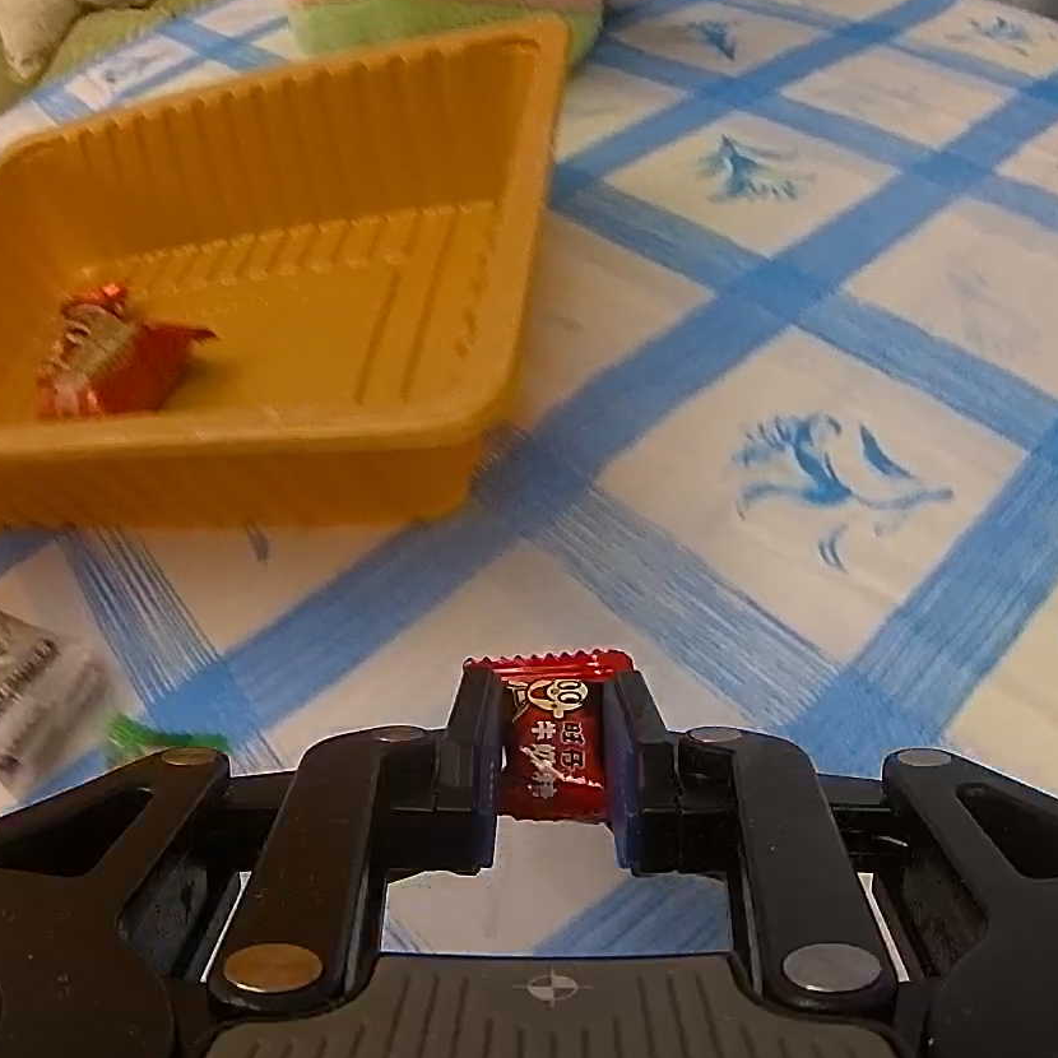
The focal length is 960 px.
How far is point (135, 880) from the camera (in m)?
0.066
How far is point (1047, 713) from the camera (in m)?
0.192
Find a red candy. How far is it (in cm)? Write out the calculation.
Position in the image: (550, 776)
Endpoints: (550, 655), (564, 819)
Size in the image = √((564 − 550)² + (819 − 655)²) = 165 px
Real size ≈ 2.4 cm
Depth = focal length × real size / size in the image = 960 × 2.4 / 165 = 14.0 cm
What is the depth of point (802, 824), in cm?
7.7
